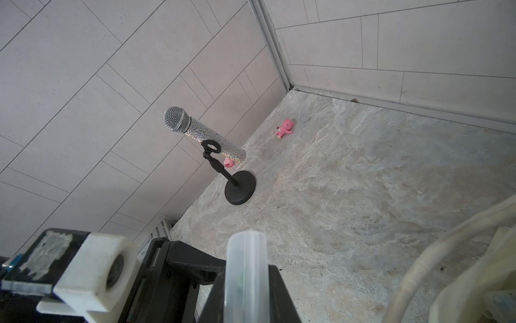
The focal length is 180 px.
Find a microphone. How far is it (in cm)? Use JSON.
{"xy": [180, 122], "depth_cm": 38.7}
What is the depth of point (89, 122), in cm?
49.1
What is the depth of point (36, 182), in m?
0.49
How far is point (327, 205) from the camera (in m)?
0.44
